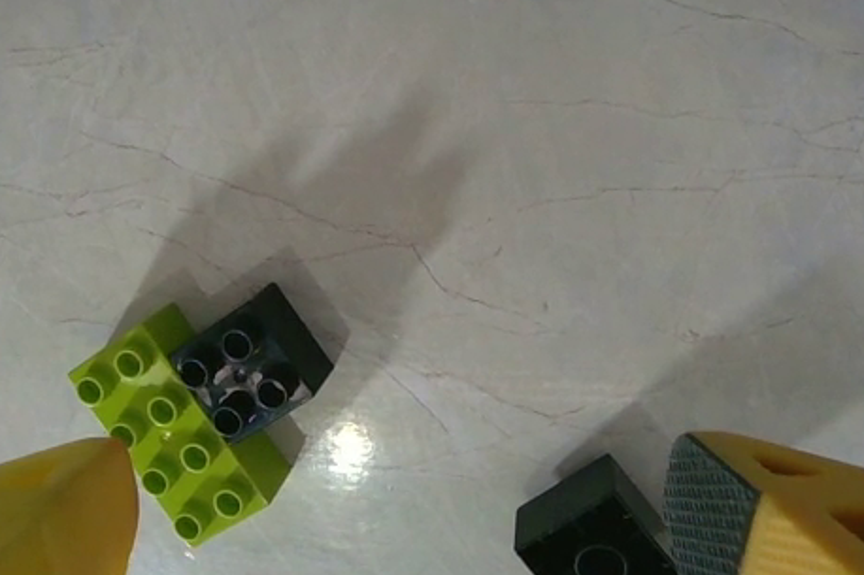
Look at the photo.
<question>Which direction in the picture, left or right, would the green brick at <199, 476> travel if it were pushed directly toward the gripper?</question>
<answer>right</answer>
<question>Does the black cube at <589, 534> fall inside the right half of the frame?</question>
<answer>yes</answer>
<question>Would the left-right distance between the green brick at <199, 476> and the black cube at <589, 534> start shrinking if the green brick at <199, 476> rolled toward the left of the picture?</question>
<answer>no</answer>
